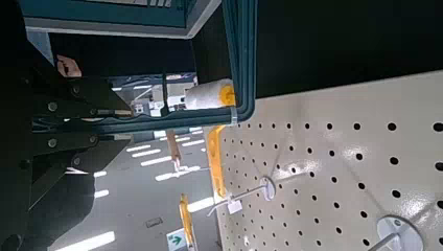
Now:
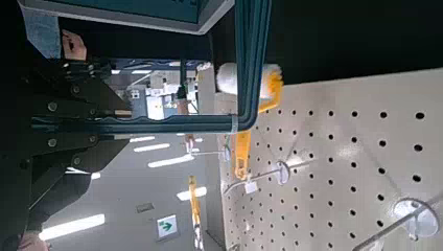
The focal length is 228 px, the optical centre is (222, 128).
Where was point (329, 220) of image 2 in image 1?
[317, 238]
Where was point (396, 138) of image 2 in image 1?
[372, 151]
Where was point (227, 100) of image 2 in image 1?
hidden
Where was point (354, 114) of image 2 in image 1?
[329, 126]
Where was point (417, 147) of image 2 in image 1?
[393, 160]
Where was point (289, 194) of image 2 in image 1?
[277, 210]
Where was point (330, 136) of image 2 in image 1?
[309, 150]
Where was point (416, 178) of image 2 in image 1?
[395, 193]
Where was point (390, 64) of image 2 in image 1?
[359, 72]
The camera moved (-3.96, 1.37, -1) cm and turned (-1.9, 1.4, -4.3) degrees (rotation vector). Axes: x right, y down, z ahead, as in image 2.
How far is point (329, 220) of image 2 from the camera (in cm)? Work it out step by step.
Same point in image 1: (317, 238)
Lens distortion: small
Corrected for the turn = (317, 238) rotated by (1.9, -1.4, 4.3) degrees = (301, 234)
Parallax in x = 301 - 329 = -28 px
Pixels from centre = 301 - 222 = 79 px
Depth = (focal length * move right - pixels from centre * move ahead) / parallax = (228 * (-3.96) - 79 * (-1)) / (-28) = (-902.88 - (-79)) / (-28) = -823.88 / (-28) = 29.4 cm
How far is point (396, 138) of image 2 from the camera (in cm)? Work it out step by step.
Same point in image 1: (372, 151)
Lens distortion: small
Corrected for the turn = (372, 151) rotated by (1.9, -1.4, 4.3) degrees = (362, 154)
Parallax in x = 362 - 396 = -34 px
Pixels from centre = 362 - 222 = 140 px
Depth = (focal length * move right - pixels from centre * move ahead) / parallax = (228 * (-3.96) - 140 * (-1)) / (-34) = (-902.88 - (-140)) / (-34) = -762.88 / (-34) = 22.4 cm
